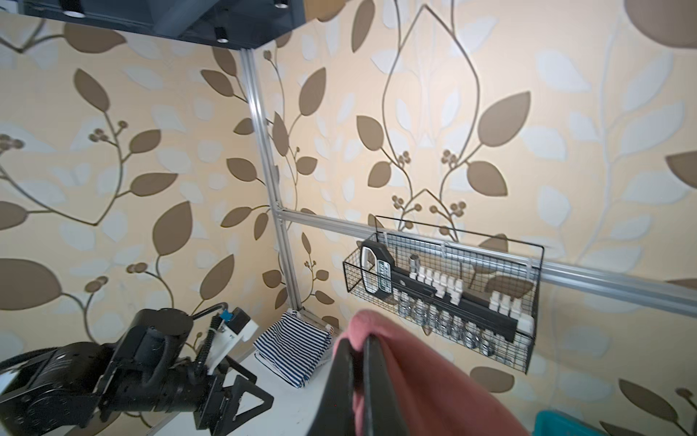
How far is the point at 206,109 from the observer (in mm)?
750

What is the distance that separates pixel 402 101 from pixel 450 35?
0.472 ft

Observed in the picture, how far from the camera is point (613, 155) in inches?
15.10

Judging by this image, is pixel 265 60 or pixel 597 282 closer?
pixel 597 282

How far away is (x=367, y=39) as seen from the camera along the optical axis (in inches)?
22.49

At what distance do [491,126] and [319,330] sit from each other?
0.767 m

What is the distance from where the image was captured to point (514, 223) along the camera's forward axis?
0.490 meters

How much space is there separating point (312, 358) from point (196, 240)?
50.5cm

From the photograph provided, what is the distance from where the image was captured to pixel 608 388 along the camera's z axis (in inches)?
18.42

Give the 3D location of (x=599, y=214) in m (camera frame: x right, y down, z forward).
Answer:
(0.411, 0.002, 0.410)

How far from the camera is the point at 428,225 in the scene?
0.601 metres

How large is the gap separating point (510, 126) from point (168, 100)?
848 mm

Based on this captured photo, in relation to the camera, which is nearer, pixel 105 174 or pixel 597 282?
pixel 597 282

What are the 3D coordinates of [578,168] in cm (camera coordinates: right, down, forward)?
(37.6, -7.1, 41.2)

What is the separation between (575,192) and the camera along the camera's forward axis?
0.422 m

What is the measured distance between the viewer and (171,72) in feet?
2.205

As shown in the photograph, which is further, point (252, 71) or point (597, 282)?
point (252, 71)

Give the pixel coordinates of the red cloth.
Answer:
(422,385)
